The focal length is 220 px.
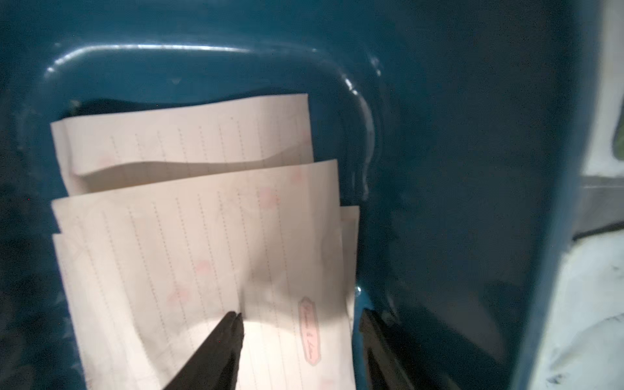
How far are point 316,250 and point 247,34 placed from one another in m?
0.08

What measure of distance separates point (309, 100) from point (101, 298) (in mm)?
114

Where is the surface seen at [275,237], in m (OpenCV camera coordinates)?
(-0.011, 0.015, 0.091)

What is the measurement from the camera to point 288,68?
0.272ft

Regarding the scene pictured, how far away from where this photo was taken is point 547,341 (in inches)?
4.96

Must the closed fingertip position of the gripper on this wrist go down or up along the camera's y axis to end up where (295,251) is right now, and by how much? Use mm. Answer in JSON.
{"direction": "up", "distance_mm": 29}

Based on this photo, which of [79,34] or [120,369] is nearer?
[79,34]

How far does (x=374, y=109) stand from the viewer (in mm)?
84

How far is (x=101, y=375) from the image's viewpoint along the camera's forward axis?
9.6 cm

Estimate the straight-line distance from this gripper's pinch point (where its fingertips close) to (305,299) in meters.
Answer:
0.009

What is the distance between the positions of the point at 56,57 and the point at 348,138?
10.8 cm

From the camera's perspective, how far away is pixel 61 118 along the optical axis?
82mm

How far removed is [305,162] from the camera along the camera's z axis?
0.09 metres

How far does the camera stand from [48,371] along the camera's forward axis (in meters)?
0.10

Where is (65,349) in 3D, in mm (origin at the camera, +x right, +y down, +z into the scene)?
(-105, 63, 96)

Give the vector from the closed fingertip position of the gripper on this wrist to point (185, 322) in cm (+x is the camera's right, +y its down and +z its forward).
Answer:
(-5.2, 0.0, 0.1)

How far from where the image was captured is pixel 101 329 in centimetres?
9.2

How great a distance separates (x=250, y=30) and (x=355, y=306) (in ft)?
0.38

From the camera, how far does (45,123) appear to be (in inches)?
3.17

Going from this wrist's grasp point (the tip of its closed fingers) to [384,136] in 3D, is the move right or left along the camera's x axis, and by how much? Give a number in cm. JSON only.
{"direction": "right", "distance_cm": 3.2}

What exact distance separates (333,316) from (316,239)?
37 mm

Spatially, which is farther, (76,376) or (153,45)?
(76,376)

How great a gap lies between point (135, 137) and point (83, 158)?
0.81 inches

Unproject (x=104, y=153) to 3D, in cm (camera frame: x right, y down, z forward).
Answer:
(-7.6, -1.6, 8.4)
